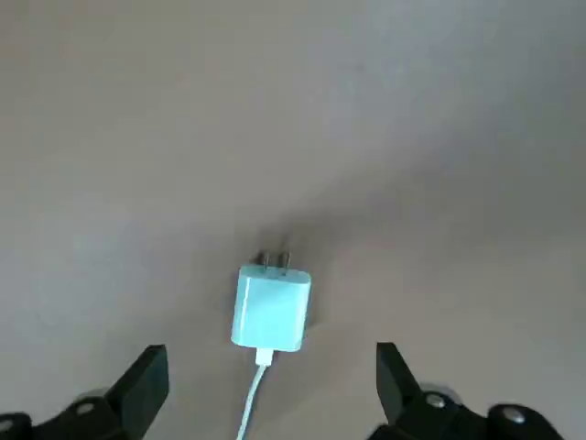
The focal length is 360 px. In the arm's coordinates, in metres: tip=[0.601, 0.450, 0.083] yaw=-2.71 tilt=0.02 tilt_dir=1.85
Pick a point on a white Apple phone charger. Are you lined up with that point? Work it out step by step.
White Apple phone charger: pixel (272, 306)
Where the gripper would land: (279, 304)
Offset right in the image ~ -0.004 m
Offset up in the image ~ -0.001 m
Image right, in the arm's axes = (cos(yaw), sin(yaw)) = (cos(-2.71), sin(-2.71)) = (-0.908, -0.418)
Image up, in the arm's axes = (-sin(yaw), cos(yaw)) = (0.418, -0.908)
Move = offset right * image right + offset up * image up = -0.004 * (-0.908, -0.418) + (-0.001) * (0.418, -0.908) = (0.003, 0.003) m
Goal = tip + move = (0.601, 0.450) + (0.003, 0.003) = (0.604, 0.453) m
Length of the move = sqrt(0.003**2 + 0.003**2) = 0.004 m
Lined up (within 0.02 m)? 0.004 < 0.02, so yes
